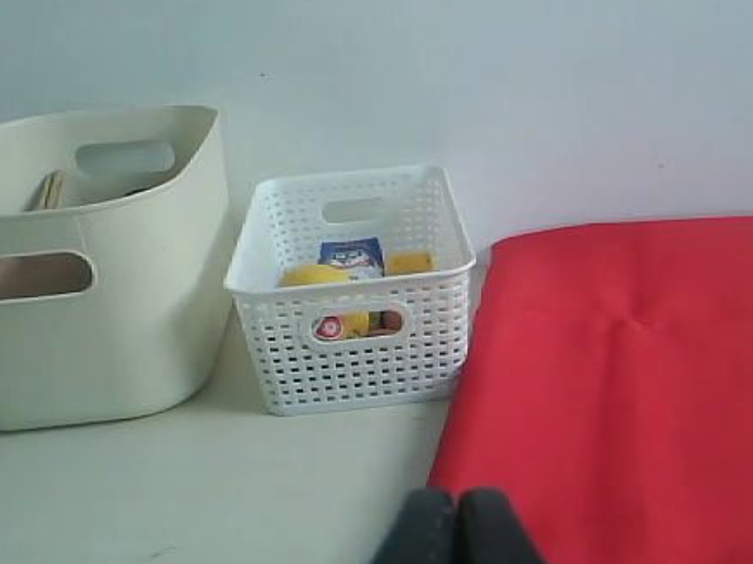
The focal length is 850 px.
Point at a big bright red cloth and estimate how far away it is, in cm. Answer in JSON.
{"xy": [736, 421], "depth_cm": 47.7}
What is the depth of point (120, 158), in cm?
67.9
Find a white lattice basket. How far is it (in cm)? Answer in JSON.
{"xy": [402, 208], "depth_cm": 67.1}
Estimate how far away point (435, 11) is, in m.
0.614
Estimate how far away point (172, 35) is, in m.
0.641
